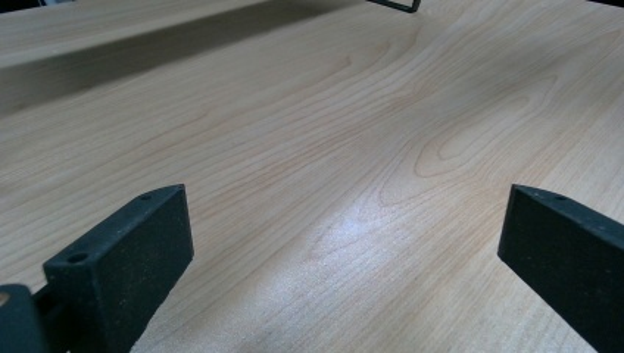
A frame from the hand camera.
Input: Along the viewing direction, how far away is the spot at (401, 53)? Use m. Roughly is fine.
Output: 0.44 metres
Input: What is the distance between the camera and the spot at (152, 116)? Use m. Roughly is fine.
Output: 0.33 metres
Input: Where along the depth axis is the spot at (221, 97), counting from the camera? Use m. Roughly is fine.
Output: 0.35 metres
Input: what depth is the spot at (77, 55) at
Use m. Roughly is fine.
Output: 0.43 metres
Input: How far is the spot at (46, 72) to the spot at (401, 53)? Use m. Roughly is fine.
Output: 0.46 metres
